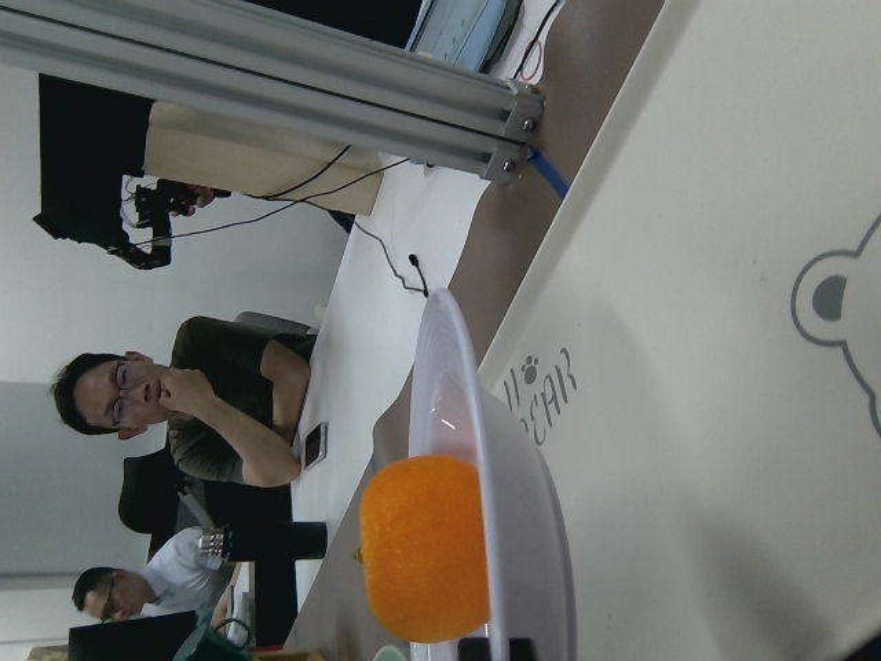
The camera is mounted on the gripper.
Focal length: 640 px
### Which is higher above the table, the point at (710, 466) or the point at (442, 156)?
The point at (442, 156)

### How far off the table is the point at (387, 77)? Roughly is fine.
116mm

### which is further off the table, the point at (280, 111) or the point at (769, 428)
The point at (280, 111)

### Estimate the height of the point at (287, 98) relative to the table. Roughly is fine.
174mm

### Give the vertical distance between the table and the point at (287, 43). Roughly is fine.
181mm

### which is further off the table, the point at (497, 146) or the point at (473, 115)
The point at (473, 115)

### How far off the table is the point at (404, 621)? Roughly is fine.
162mm

